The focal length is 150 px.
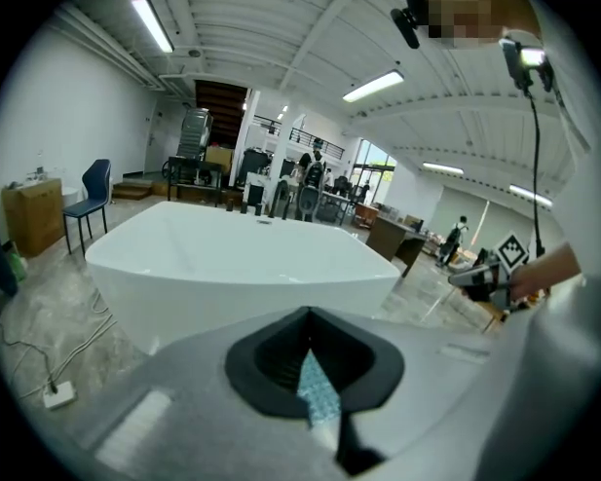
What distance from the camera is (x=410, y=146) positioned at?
3295mm

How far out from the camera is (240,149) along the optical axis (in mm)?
3027

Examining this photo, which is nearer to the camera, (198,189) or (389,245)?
(389,245)

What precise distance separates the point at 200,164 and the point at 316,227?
2568 millimetres

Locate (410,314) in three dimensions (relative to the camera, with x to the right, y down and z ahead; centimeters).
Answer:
(121.7, 82.9, 131.3)

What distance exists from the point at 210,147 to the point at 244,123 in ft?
3.149

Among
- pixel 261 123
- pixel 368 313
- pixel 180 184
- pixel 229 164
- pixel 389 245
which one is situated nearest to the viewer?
pixel 368 313

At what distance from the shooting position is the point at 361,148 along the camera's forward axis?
5343 mm

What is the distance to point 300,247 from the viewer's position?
0.820m

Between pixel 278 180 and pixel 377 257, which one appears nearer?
pixel 377 257

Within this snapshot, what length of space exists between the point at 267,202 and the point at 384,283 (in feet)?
9.934

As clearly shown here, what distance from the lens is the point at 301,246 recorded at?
840mm

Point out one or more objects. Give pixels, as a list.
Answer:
- tub [239, 270]
- mat [317, 387]

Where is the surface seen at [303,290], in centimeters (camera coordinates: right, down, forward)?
(1.1, 19.5, 55.4)

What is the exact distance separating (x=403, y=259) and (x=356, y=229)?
2.264m

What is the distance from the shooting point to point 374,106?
2.227 metres

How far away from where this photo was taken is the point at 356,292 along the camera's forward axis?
0.688 metres

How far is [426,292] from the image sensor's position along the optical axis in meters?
1.837
